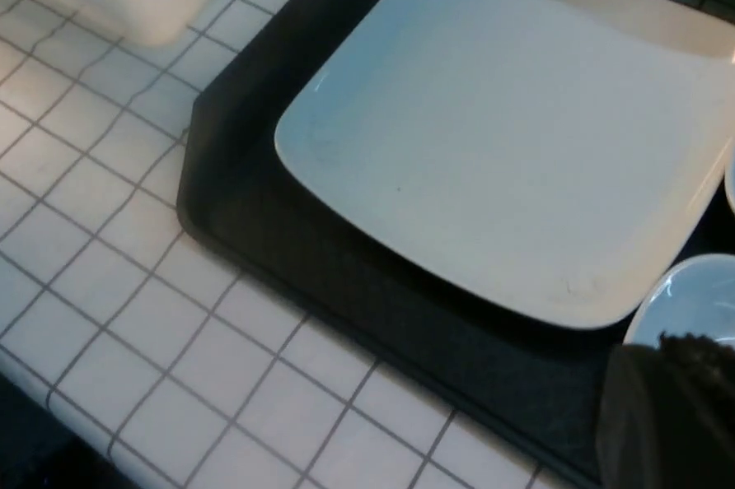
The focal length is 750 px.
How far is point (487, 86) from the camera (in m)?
0.494
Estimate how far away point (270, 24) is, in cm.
49.2
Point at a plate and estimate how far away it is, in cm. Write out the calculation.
Position in the image: (510, 128)
Opposite edges: (343, 42), (704, 206)
Span in the image = sqrt((704 - 343)^2 + (206 - 42)^2) = 397 px
Actual span ≈ 25.0 cm
Distance from the camera = focal length * actual span / span in the image = 750 * 25.0 / 397 = 47.2 cm
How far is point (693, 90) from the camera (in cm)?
47.9
